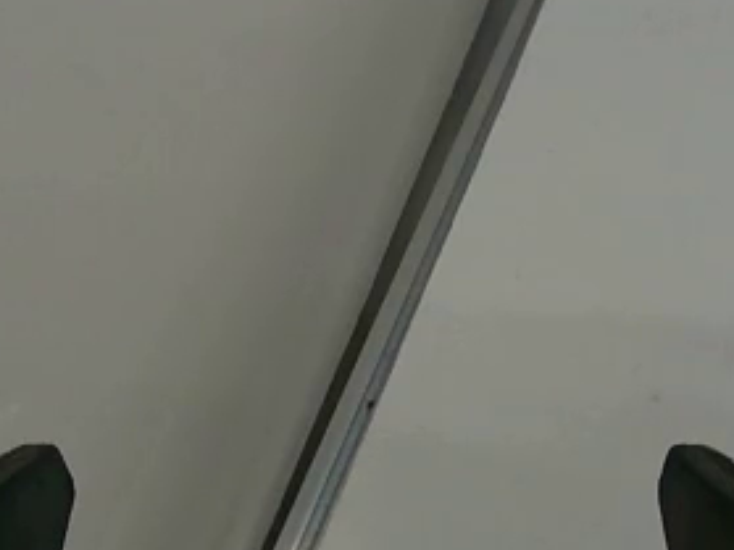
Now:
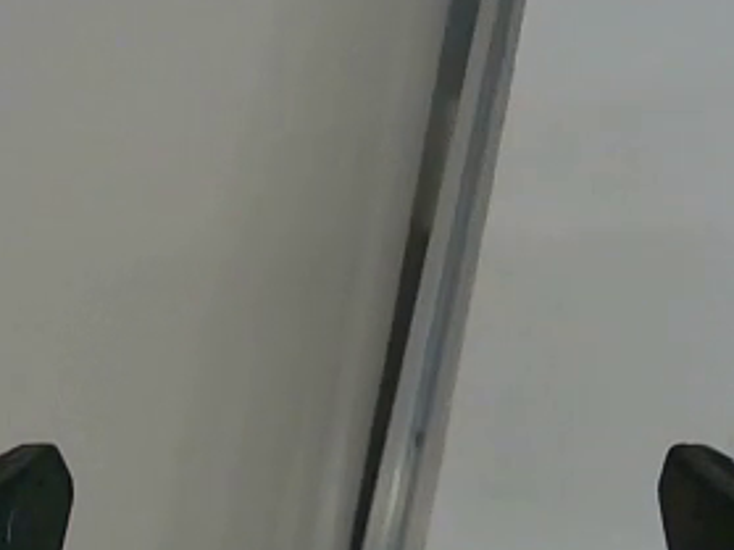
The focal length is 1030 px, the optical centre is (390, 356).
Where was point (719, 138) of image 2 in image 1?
[689, 143]
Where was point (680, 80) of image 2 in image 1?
[662, 93]
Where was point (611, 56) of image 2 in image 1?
[603, 70]
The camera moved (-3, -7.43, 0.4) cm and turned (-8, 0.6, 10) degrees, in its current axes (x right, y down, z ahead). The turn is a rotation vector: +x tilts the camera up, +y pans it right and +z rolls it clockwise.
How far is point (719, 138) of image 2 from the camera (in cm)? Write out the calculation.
Match in image 1: (689, 143)
Lens distortion: small
Without the rotation = (689, 143) rotated by (8, -0.6, -10) degrees = (634, -62)
Disparity in y = -62 - 138 = -200 px
Pixels from centre = -62 - 356 = -418 px
Depth = (focal length * move down - pixels from centre * move ahead) / disparity = (1030 * (-7.43) - (-418) * 0.4) / (-200) = (-7652.9 - (-167.2)) / (-200) = -7485.7 / (-200) = 37.4 cm
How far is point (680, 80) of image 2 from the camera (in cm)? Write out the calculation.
Match in image 1: (662, 93)
Lens distortion: small
Without the rotation = (662, 93) rotated by (8, -0.6, -10) degrees = (599, -111)
Disparity in y = -111 - 80 = -191 px
Pixels from centre = -111 - 356 = -467 px
Depth = (focal length * move down - pixels from centre * move ahead) / disparity = (1030 * (-7.43) - (-467) * 0.4) / (-191) = (-7652.9 - (-186.8)) / (-191) = -7466.1 / (-191) = 39.1 cm
